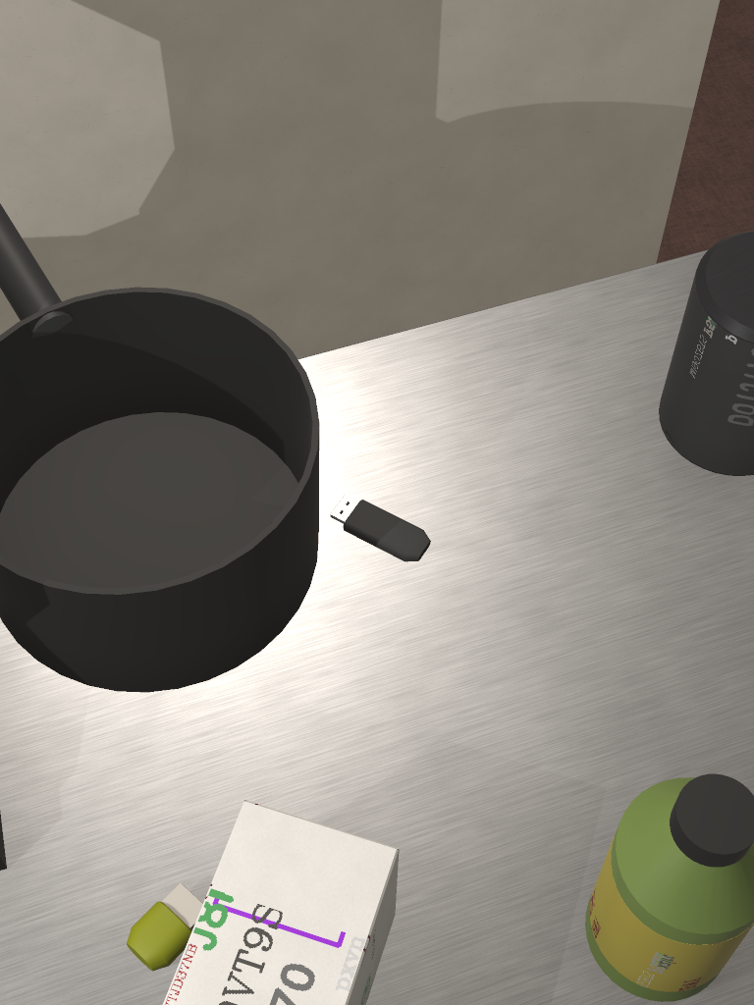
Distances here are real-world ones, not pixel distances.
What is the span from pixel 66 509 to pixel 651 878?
0.35m

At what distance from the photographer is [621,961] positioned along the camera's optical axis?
0.59 m

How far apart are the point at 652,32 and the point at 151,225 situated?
0.43 meters

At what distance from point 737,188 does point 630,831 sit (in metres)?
1.76

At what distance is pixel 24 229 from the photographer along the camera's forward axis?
1110 millimetres

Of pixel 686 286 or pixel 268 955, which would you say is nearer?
pixel 268 955

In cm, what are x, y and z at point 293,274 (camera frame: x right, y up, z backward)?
(-7.2, 19.6, -125.4)

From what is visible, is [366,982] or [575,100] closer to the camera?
[366,982]

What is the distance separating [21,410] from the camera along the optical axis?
720 millimetres

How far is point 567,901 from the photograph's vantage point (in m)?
0.63

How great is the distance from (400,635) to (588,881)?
0.15 meters

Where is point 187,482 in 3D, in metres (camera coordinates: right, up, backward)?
(-0.097, 0.010, -0.746)

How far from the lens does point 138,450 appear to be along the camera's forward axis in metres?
0.76

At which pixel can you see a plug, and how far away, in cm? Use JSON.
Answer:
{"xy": [381, 529], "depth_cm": 72.8}

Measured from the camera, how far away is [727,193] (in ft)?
7.04

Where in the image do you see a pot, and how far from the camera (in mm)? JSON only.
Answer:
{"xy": [149, 481], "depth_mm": 746}

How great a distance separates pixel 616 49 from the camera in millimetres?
1172

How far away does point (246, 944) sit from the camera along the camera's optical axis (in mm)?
539
